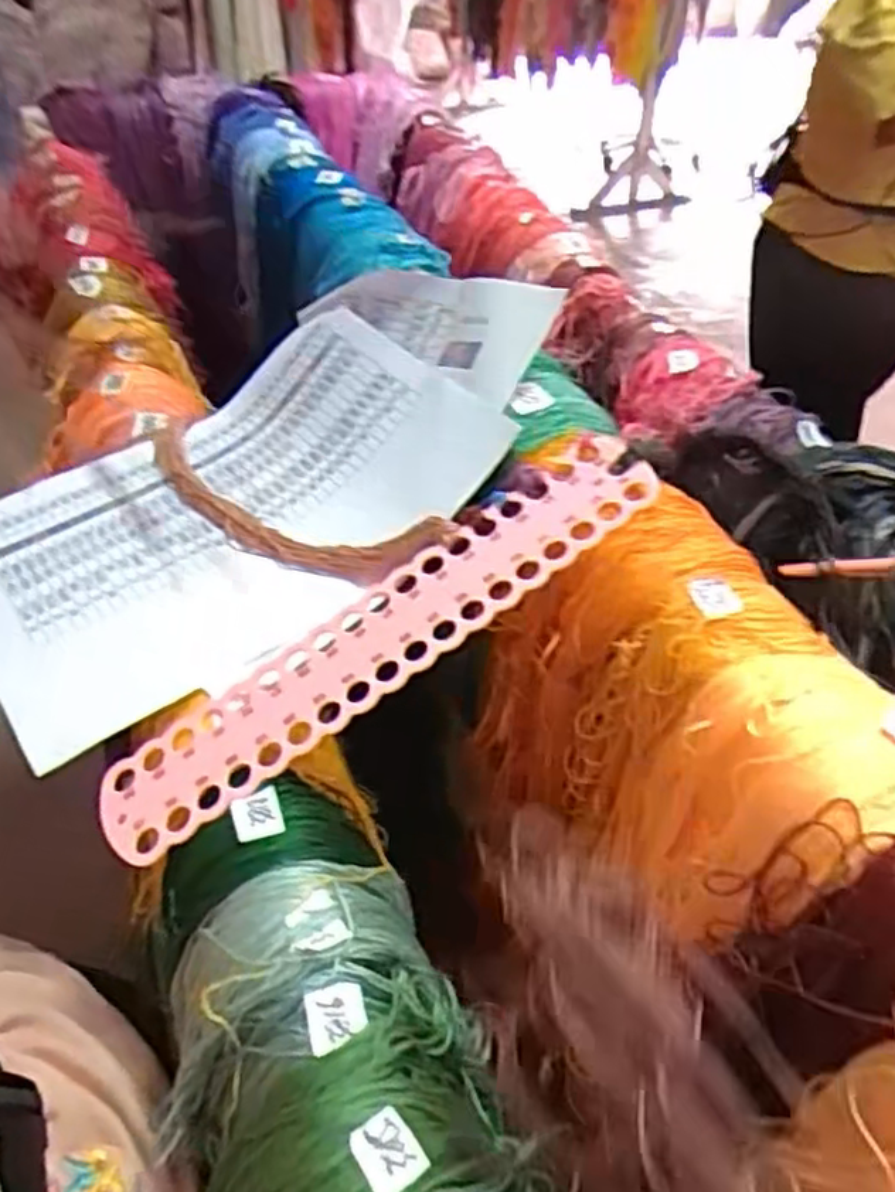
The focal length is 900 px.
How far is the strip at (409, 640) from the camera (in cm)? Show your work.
Edge pixels: (105, 837), (639, 465)
Real span: about 30.5 cm
Apparent span = sqrt((639 - 105)^2 + (837 - 465)^2) = 651 px
Distance from the camera = focal length * real span / apparent span = 900 * 30.5 / 651 = 42.2 cm
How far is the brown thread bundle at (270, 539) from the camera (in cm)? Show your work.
Edge pixels: (153, 440), (444, 543)
Real span: about 17.9 cm
Apparent span = sqrt((444 - 153)^2 + (543 - 440)^2) = 309 px
Distance from the camera = focal length * real span / apparent span = 900 * 17.9 / 309 = 52.1 cm
